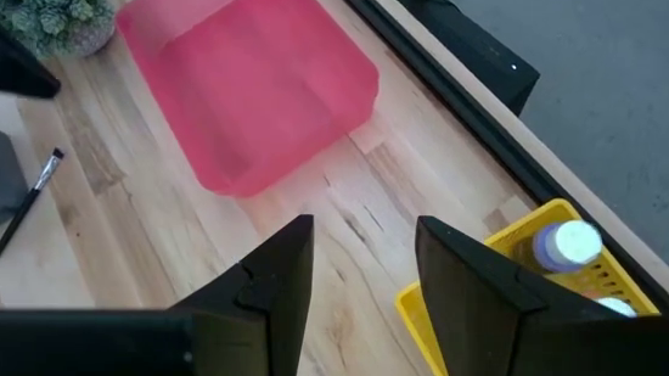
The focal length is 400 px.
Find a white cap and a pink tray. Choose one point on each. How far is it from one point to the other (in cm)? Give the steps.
White cap: at (573, 242), depth ≈ 25.1 cm
Pink tray: at (262, 77), depth ≈ 45.2 cm
Gap in the image plane ≈ 27.6 cm
Depth gap = 45.2 - 25.1 = 20.1 cm
Straight-line distance = sqrt(gap in the image plane^2 + depth gap^2) = sqrt(27.6^2 + 20.1^2) = 34.1 cm
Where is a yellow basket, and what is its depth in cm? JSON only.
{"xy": [602, 279], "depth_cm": 30.5}
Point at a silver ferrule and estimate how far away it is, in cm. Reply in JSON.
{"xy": [49, 169], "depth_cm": 45.6}
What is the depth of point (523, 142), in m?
0.373
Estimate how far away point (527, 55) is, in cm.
131.3
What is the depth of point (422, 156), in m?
0.393
